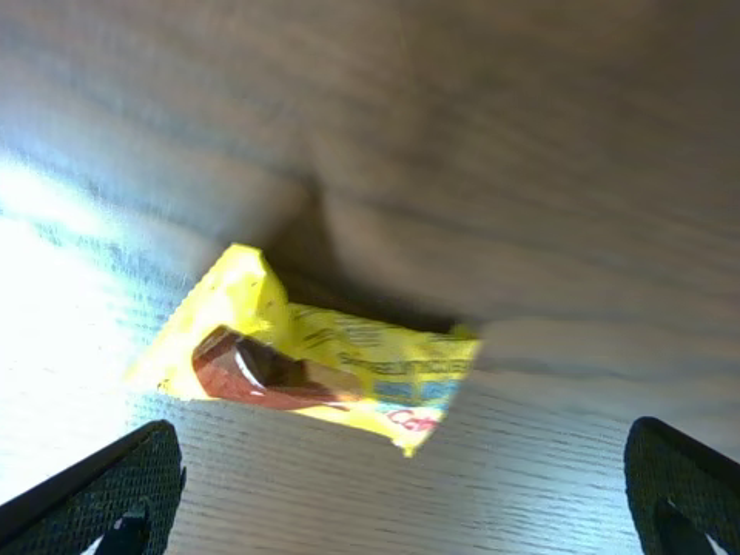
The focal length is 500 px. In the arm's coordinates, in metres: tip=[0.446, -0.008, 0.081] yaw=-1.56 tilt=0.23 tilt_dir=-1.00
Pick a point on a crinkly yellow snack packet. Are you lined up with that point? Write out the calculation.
Crinkly yellow snack packet: at (366, 375)
Where the gripper would land: (346, 300)
Error right in the image: about 0.003 m
Error up in the image: about -0.017 m
Image right, in the arm's axes = (cos(yaw), sin(yaw)) = (cos(-1.56), sin(-1.56)) = (0.011, -1.000)
Image up, in the arm's axes = (-sin(yaw), cos(yaw)) = (1.000, 0.011)
Move = error right * image right + error up * image up = 0.003 * (0.011, -1.000) + (-0.017) * (1.000, 0.011) = (-0.017, -0.003) m
Goal = tip + move = (0.446, -0.008) + (-0.017, -0.003) = (0.429, -0.011) m
Length of the move = sqrt((-0.017)^2 + (-0.003)^2) = 0.017 m
Lined up (within 0.02 m)? 0.017 < 0.02, so yes
